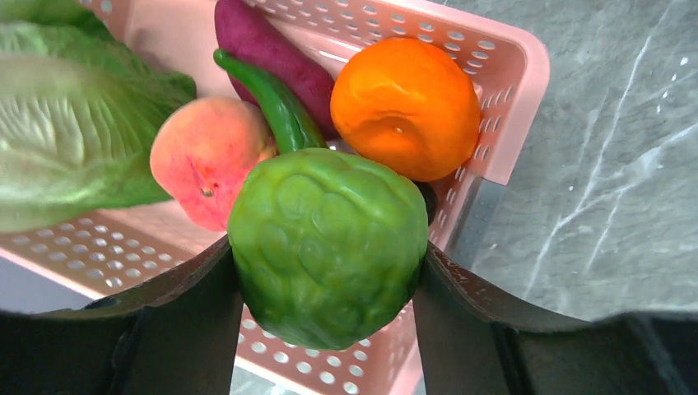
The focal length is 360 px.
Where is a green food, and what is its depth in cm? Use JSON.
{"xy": [88, 103], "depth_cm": 17.5}
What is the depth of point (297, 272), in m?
0.105
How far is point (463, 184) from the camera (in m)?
0.194
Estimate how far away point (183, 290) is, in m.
0.085
